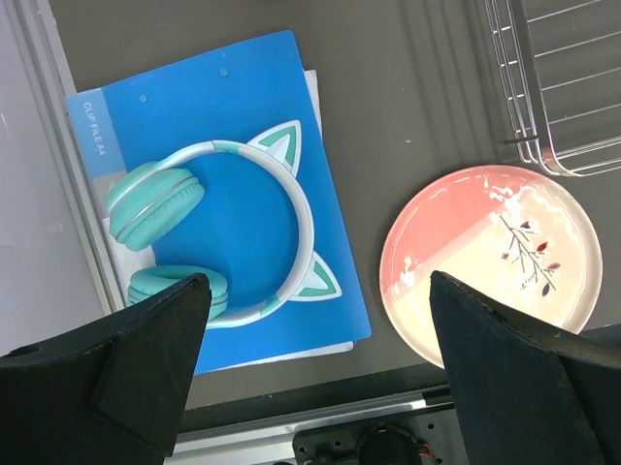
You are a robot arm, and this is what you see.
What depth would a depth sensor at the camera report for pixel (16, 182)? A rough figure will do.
387 millimetres.
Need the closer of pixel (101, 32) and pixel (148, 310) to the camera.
Pixel (148, 310).
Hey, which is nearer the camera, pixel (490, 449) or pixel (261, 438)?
Pixel (490, 449).
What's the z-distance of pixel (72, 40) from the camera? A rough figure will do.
383 millimetres.
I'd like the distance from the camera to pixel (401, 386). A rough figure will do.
414 millimetres.
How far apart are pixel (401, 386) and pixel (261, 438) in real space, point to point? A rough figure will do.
167 millimetres.
